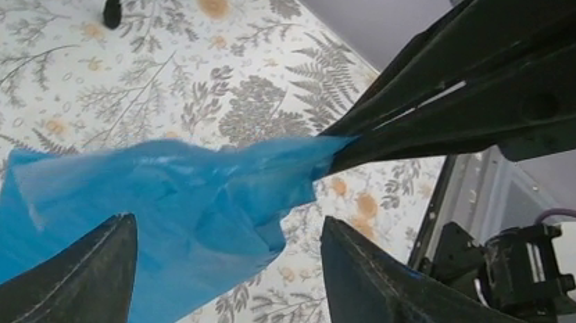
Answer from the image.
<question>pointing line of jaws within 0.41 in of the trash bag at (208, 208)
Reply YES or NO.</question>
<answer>NO</answer>
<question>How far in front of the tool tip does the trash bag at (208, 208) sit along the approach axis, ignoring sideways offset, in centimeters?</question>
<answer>About 2 cm, forward only.</answer>
